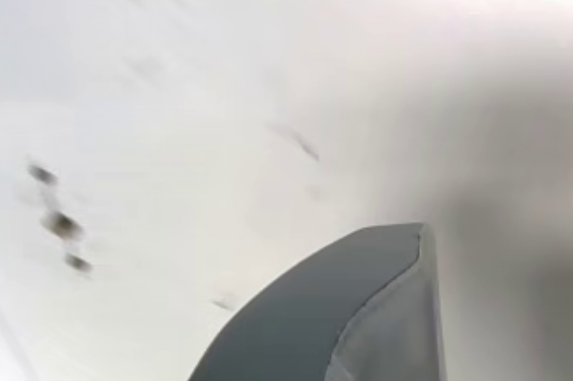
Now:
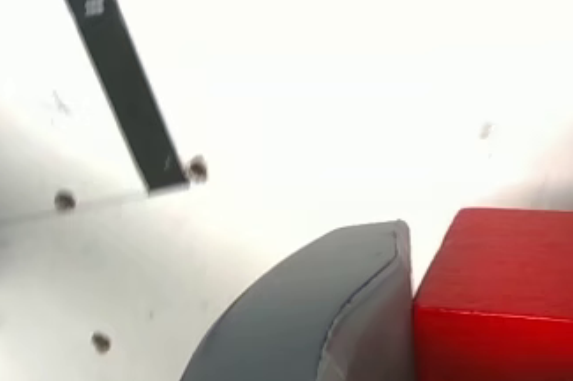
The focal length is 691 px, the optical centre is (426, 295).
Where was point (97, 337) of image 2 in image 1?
out of view
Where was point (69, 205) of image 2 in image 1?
out of view
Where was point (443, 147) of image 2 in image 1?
out of view
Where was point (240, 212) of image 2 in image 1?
out of view
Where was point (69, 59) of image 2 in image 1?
out of view
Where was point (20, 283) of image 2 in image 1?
out of view
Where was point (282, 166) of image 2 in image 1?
out of view
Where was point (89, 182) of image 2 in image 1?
out of view
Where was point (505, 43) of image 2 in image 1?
out of view
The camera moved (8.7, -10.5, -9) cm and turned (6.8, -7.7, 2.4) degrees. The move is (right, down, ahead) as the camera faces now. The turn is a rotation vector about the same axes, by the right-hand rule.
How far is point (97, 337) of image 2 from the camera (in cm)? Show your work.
Match in image 1: out of view, so can't triangulate
Depth ≈ 31.0 cm
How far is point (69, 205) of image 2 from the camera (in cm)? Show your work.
Match in image 1: out of view, so can't triangulate
Depth ≈ 28.1 cm
